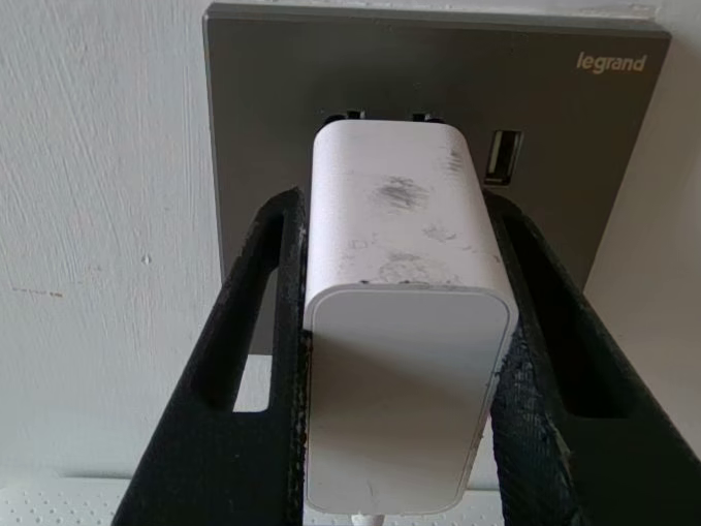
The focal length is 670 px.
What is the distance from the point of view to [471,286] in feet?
0.290

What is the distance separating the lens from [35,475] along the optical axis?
21.7 cm

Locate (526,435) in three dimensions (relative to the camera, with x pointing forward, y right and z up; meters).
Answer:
(0.086, 0.022, -0.022)

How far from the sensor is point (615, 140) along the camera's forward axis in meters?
0.131

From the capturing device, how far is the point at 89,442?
20.5cm

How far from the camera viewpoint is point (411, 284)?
0.088 meters

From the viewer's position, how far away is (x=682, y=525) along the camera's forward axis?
0.068 meters

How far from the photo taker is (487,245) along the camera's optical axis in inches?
3.78

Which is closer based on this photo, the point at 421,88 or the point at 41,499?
the point at 421,88

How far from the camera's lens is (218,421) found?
0.077 meters

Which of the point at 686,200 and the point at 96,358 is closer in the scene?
the point at 686,200

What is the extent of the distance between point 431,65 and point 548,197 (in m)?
0.039

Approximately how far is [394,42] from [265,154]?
3.3cm

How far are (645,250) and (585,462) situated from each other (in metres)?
0.098

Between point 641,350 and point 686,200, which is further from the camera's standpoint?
point 641,350

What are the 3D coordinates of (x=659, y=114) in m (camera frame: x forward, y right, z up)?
(0.136, 0.062, 0.030)

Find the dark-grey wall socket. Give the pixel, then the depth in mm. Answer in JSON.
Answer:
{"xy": [279, 87], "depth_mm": 122}

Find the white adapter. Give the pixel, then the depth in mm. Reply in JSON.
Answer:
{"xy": [406, 273], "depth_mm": 89}

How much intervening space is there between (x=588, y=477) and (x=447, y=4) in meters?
0.086
